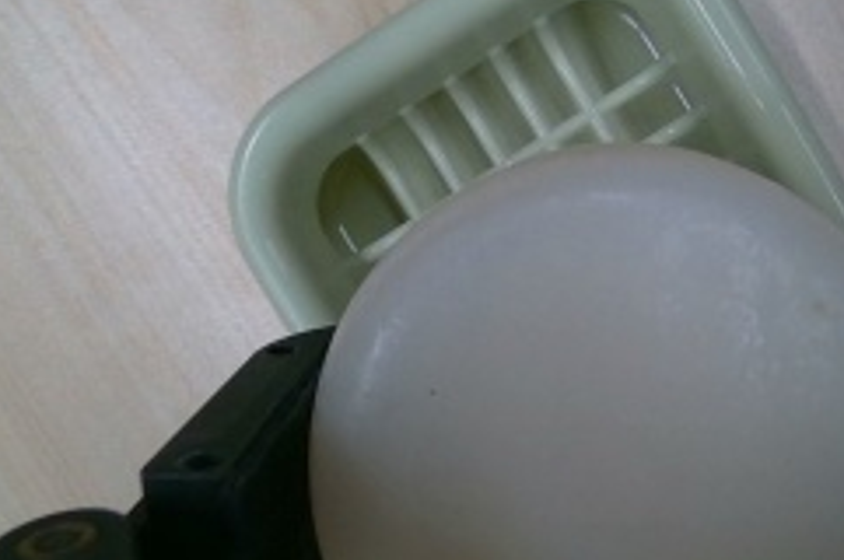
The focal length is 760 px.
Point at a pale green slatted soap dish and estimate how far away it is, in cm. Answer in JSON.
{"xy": [583, 43], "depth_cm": 13.0}
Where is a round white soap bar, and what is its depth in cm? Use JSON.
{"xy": [628, 460], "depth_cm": 7.2}
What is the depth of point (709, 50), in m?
0.11
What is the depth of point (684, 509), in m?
0.07
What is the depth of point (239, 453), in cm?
6.8
